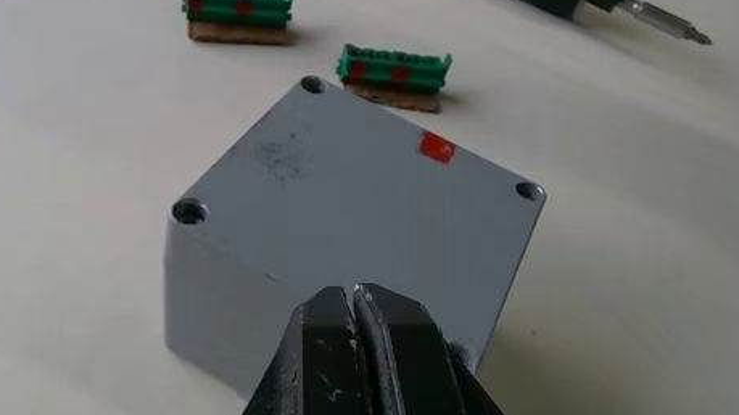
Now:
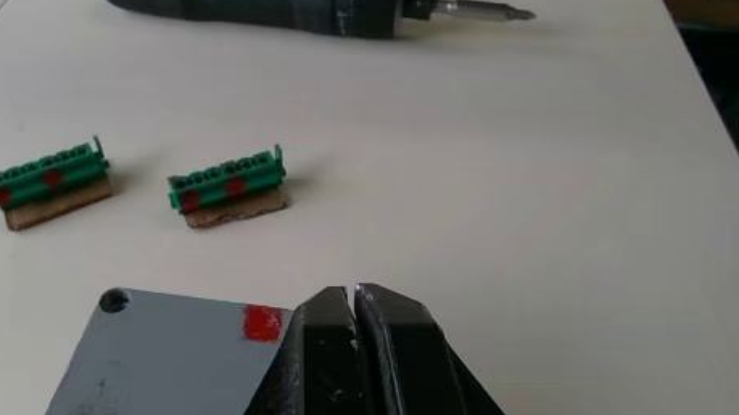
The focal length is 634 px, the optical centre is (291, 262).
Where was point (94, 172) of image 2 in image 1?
[278, 17]
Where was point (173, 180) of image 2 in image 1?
[348, 47]
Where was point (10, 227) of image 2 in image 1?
[190, 34]
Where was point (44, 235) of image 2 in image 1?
[217, 53]
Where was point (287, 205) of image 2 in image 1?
[437, 110]
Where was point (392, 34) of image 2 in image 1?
[570, 15]
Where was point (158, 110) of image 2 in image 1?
out of view
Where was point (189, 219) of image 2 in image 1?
[349, 87]
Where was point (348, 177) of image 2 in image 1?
[497, 110]
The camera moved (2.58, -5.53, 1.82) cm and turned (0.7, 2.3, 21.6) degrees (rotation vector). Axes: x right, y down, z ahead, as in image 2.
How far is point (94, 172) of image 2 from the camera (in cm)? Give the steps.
Same point in image 1: (278, 17)
Lens distortion: small
With the camera's turn undone = (278, 17) rotated by (-0.7, -2.3, -21.6) degrees = (165, 51)
Disparity in y = 51 - 172 = -121 px
Pixels from centre = 51 - 262 = -211 px
Depth = (focal length * move down - pixels from centre * move ahead) / disparity = (634 * (-5.53) - (-211) * 1.82) / (-121) = (-3506.02 - (-384.02)) / (-121) = -3122 / (-121) = 25.8 cm
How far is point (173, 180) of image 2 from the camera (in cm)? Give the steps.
Same point in image 1: (348, 47)
Lens distortion: small
With the camera's turn undone = (348, 47) rotated by (-0.7, -2.3, -21.6) degrees = (242, 54)
Disparity in y = 54 - 180 = -126 px
Pixels from centre = 54 - 262 = -208 px
Depth = (focal length * move down - pixels from centre * move ahead) / disparity = (634 * (-5.53) - (-208) * 1.82) / (-126) = (-3506.02 - (-378.56)) / (-126) = -3127.46 / (-126) = 24.8 cm
